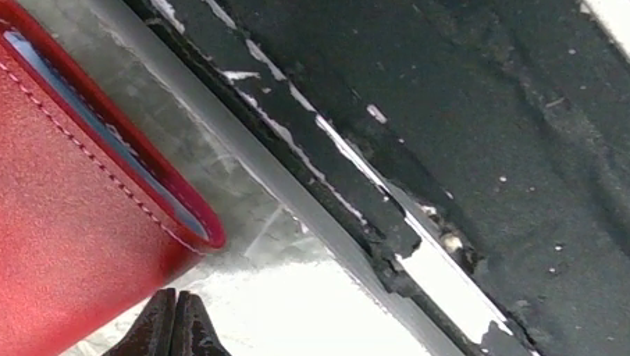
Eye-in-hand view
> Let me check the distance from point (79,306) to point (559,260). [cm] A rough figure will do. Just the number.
11
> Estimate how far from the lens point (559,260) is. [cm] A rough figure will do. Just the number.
14
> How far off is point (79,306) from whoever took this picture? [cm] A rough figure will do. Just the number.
14
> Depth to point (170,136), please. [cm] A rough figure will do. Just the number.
14
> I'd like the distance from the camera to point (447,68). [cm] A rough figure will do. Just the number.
13
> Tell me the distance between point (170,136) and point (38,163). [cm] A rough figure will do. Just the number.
3
